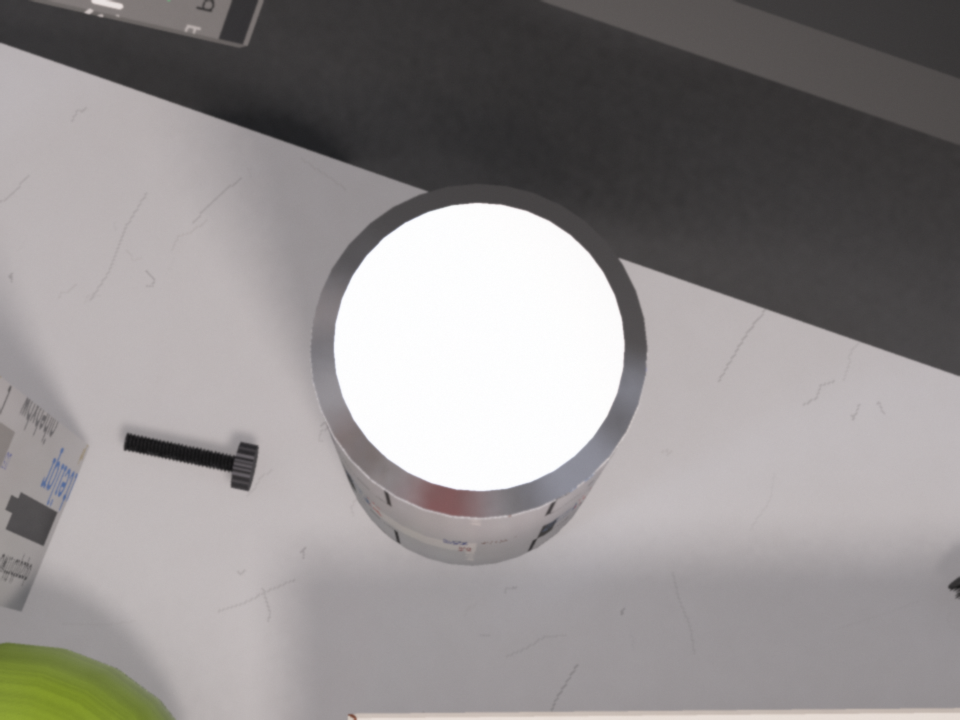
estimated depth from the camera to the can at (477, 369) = 41 centimeters.
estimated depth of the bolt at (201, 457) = 54 centimeters.
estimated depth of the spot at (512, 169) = 50 centimeters.
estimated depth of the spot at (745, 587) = 54 centimeters.
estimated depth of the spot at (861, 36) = 56 centimeters.
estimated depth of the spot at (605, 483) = 55 centimeters.
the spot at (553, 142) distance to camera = 47 centimeters.
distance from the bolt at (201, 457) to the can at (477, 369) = 14 centimeters.
